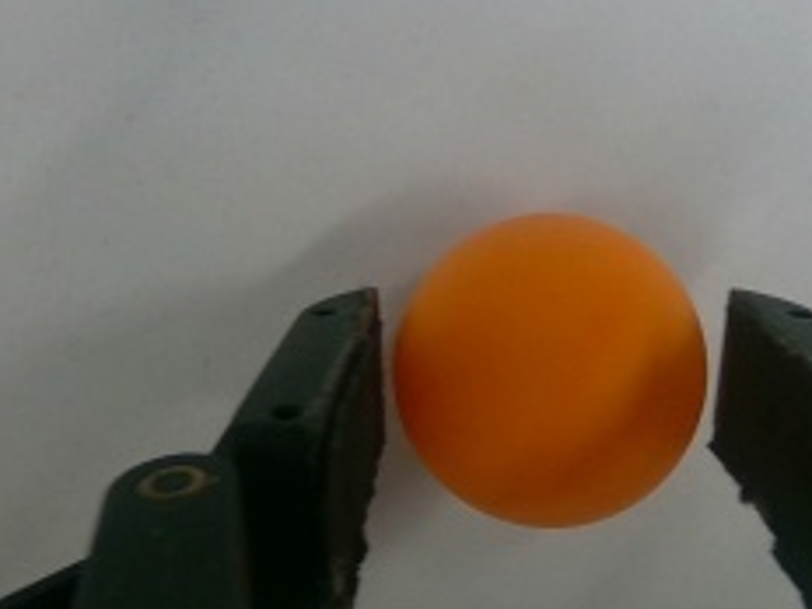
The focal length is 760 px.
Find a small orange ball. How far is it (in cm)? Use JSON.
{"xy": [551, 365], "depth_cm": 7.9}
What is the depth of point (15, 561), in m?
0.13
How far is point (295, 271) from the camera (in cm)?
12.4
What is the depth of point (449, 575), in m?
0.13
